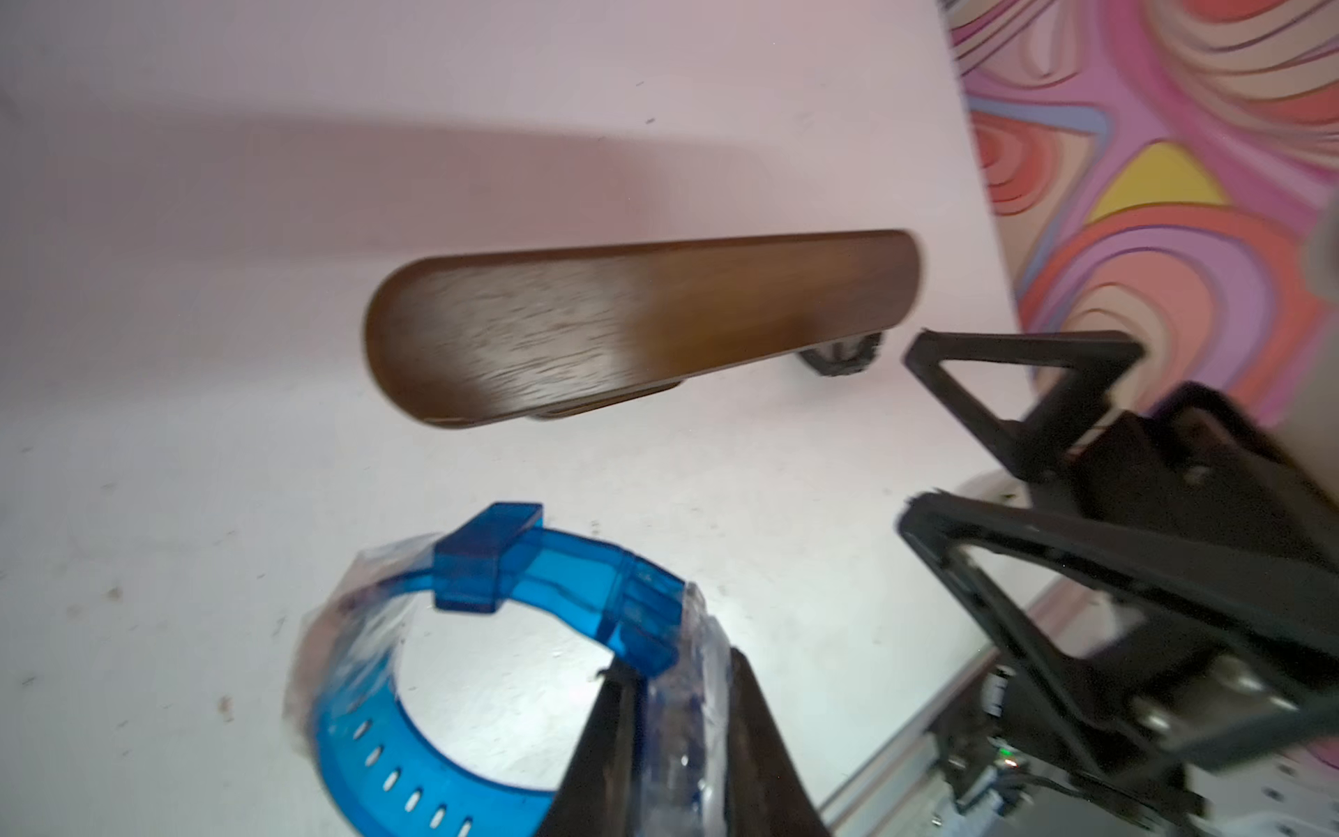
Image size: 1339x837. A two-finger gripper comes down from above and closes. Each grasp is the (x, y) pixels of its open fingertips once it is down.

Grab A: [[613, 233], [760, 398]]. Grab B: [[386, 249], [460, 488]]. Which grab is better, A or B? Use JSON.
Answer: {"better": "A", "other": "off_balance"}

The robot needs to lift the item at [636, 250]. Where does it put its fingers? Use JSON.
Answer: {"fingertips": [[709, 218], [732, 420]]}

